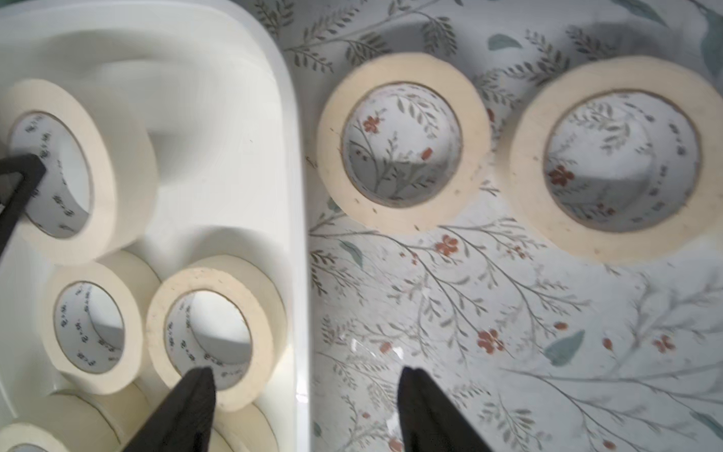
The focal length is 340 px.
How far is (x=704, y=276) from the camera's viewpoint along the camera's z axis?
10.65 inches

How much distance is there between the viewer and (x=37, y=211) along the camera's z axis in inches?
8.33

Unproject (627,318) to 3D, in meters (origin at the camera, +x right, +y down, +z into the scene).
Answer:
(0.183, 0.058, 0.279)

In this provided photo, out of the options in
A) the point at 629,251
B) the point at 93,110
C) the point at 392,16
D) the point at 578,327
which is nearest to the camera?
the point at 93,110

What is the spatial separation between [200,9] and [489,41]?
202 millimetres

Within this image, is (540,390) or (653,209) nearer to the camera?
(653,209)

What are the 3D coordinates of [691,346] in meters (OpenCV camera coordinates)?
(0.220, 0.074, 0.278)

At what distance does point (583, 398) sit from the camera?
291 mm

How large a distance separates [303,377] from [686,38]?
317 millimetres

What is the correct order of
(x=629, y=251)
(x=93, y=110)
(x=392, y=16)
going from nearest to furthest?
(x=93, y=110) < (x=629, y=251) < (x=392, y=16)

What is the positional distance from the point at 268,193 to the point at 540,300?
0.22 metres

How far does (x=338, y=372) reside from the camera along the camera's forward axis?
0.31m

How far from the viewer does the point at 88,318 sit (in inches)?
12.61

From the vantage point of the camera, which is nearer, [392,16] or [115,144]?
[115,144]

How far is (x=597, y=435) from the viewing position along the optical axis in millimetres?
294

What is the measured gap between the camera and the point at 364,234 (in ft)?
0.94

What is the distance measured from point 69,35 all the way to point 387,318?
1.089ft

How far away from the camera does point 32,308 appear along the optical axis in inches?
12.71

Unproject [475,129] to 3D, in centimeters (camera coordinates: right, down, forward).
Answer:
(7.3, -6.0, 23.3)

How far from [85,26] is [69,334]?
0.26 m

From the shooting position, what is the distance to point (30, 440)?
261 mm

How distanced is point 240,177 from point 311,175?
0.06 meters
